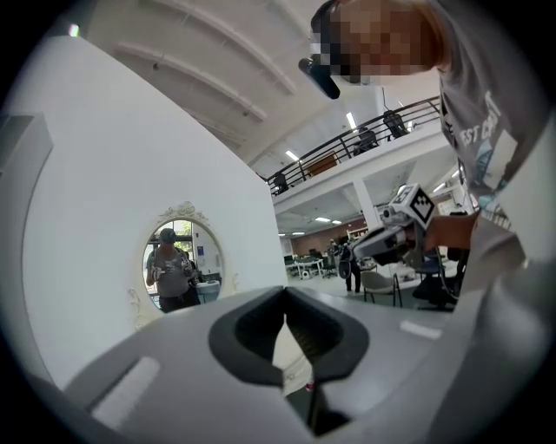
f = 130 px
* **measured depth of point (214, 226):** 85.3 centimetres
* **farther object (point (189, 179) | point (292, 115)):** Point (292, 115)
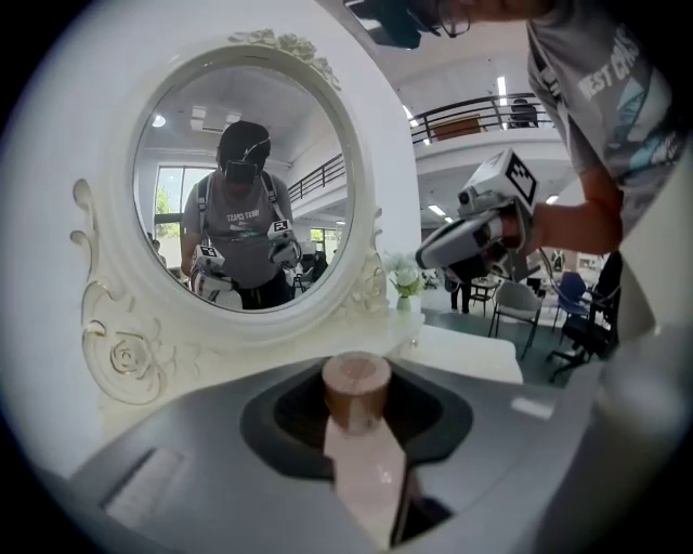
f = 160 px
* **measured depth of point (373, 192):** 42.9 centimetres
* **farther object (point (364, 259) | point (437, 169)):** Point (437, 169)
